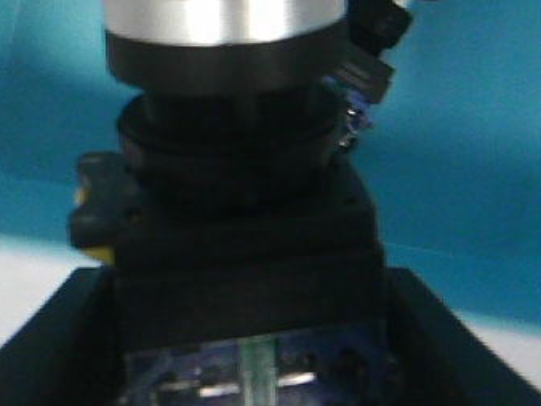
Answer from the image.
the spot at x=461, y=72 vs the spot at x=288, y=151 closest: the spot at x=288, y=151
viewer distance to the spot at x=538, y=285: 11.3 in
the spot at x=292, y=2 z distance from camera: 3.4 in
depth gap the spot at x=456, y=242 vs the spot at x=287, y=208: 9.1 in
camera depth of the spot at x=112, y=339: 4.2 in
